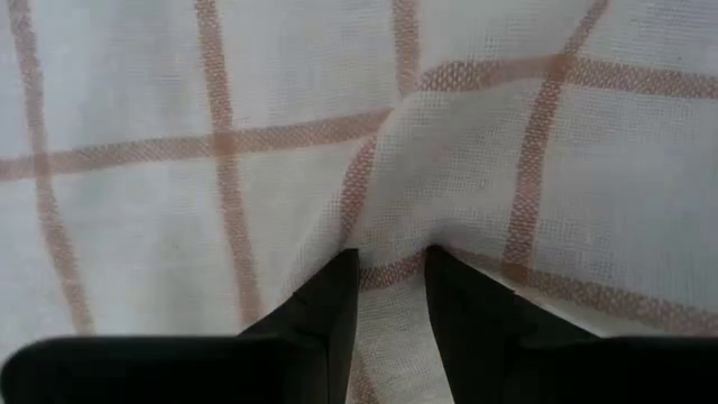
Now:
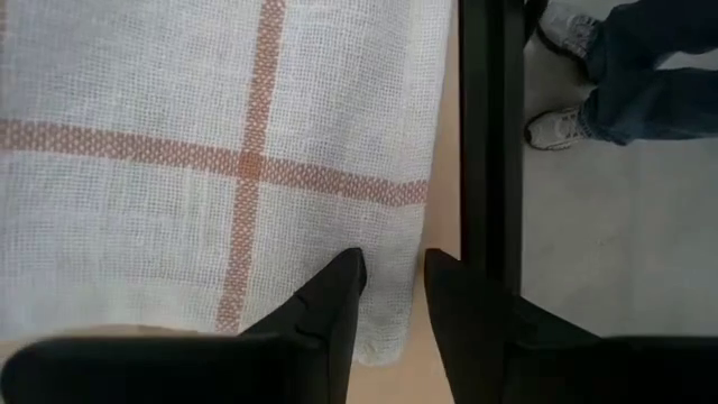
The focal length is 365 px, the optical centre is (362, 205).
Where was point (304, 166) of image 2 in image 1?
[602, 288]
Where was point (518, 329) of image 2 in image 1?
on the gripper
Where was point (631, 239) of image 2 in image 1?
out of view
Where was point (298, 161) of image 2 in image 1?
[597, 283]
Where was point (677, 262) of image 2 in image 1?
out of view
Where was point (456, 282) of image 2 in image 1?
on the gripper
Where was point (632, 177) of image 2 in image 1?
out of view
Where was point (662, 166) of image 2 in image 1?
out of view
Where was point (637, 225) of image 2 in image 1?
out of view
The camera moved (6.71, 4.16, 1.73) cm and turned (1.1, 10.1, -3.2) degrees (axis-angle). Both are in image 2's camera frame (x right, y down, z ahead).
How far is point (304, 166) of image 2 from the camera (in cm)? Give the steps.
In image 1: (602, 288)
Lens distortion: small
Without the rotation = (602, 288) rotated by (-1.1, -10.1, 3.2) degrees = (515, 298)
Shift in x = 515 - 304 = 211 px
Pixels from centre = 515 - 362 = 153 px
Depth = (focal length * move right - pixels from centre * move ahead) / shift = (365 * 6.71 - 153 * 1.73) / 211 = (2449.15 - 264.69) / 211 = 2184.46 / 211 = 10.4 cm
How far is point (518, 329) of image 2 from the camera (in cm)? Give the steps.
In image 1: it moves with the camera, so can't triangulate
Depth: about 6.1 cm
